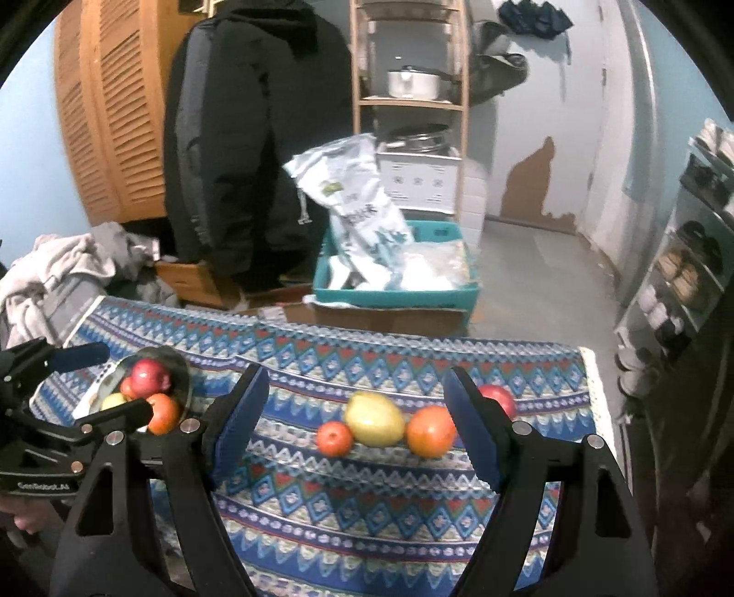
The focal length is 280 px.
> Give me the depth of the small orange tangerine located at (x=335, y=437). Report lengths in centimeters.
It's 30.4 cm away.
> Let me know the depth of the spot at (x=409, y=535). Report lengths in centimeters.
Looks like 23.3 cm.
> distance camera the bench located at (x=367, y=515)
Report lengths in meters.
The depth is 0.260 m.
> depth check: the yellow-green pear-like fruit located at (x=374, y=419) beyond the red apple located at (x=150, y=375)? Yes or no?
No.
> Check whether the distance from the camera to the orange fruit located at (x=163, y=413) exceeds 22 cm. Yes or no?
Yes.
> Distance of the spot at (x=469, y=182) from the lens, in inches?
The depth is 38.5 in.
